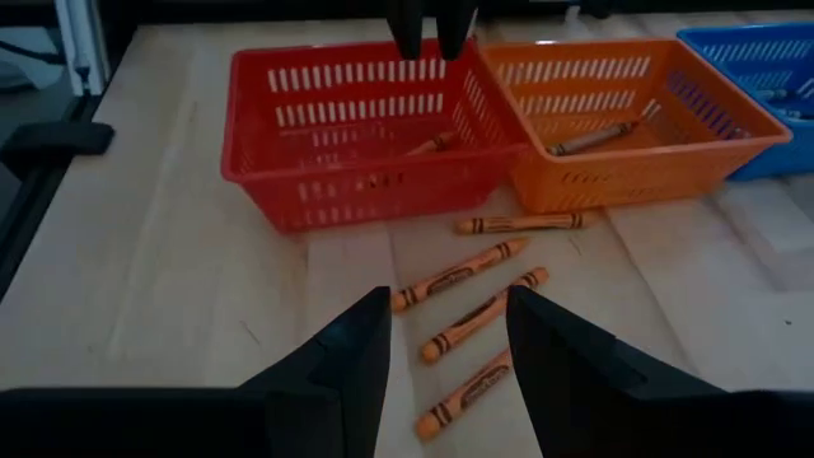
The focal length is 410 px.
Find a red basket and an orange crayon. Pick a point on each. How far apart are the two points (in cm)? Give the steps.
Red basket: pixel (337, 107), depth ≈ 28.5 cm
Orange crayon: pixel (569, 220), depth ≈ 24.6 cm
Difference in the image plane ≈ 16.5 cm
Depth difference = 28.5 - 24.6 = 3.9 cm
Total distance = sqrt(difference in the image plane^2 + depth difference^2) = sqrt(16.5^2 + 3.9^2) = 17.0 cm
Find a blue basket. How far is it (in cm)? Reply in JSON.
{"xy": [761, 55], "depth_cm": 32.4}
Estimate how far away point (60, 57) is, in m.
0.324
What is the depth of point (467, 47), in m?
0.273
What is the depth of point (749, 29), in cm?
30.7
